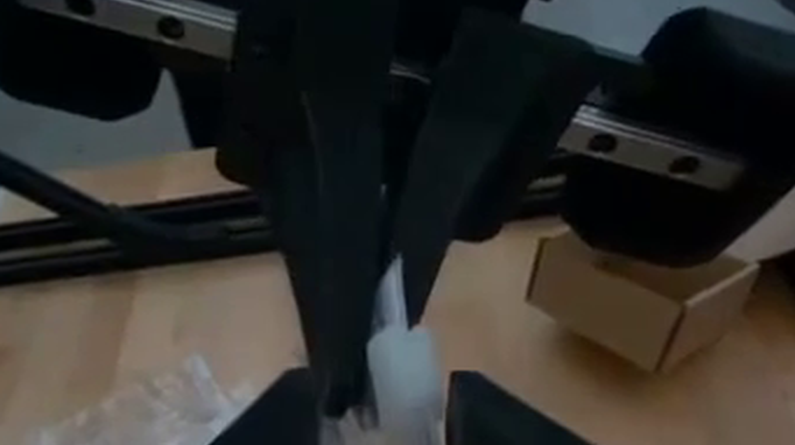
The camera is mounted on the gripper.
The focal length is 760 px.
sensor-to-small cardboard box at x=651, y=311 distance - 46 centimetres
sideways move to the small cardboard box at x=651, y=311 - right: 20 centimetres
